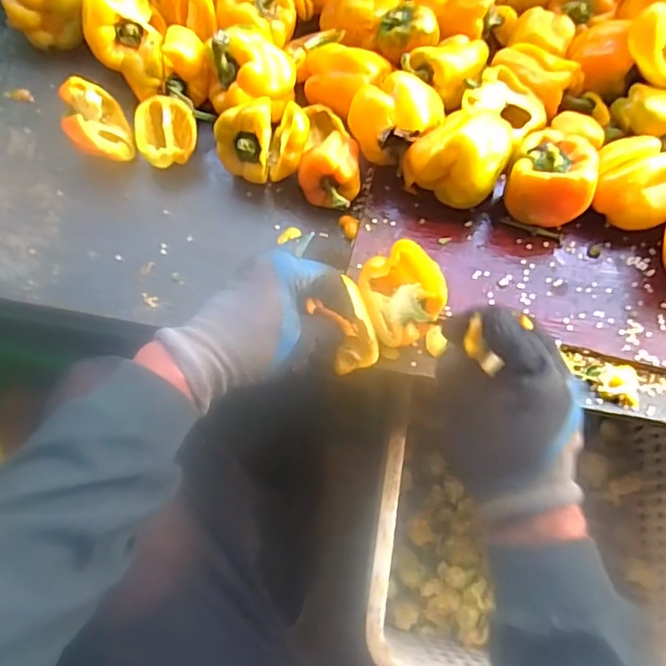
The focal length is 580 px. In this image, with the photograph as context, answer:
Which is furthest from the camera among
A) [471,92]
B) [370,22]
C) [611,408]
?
[370,22]

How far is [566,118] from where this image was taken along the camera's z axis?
0.549 m

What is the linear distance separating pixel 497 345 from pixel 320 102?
34.3 cm

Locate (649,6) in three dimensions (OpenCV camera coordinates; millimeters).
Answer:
(277, -286, 501)

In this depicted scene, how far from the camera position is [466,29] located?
1.939 ft

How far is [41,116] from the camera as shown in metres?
0.599

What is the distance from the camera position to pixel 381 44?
60.5 cm

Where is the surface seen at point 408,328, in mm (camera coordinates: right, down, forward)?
(64, -4, 489)

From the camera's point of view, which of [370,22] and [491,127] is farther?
[370,22]

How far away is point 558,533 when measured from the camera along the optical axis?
0.350 meters

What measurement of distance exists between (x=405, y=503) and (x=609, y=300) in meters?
0.375

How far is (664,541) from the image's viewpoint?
2.226 ft

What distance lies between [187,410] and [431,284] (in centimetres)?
22.1

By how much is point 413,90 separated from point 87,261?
0.334 m

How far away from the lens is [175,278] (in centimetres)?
52.7

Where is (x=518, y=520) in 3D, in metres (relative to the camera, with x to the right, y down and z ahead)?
(0.115, 0.116, 0.357)

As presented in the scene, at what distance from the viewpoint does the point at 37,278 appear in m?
0.523

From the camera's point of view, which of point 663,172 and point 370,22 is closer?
point 663,172

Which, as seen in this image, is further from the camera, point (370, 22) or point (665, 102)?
point (370, 22)

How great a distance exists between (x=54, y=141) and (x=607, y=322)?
559mm

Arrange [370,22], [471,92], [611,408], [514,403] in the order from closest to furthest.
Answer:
1. [514,403]
2. [611,408]
3. [471,92]
4. [370,22]

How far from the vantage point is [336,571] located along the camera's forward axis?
2.483 feet

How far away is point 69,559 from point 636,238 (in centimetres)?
52.6
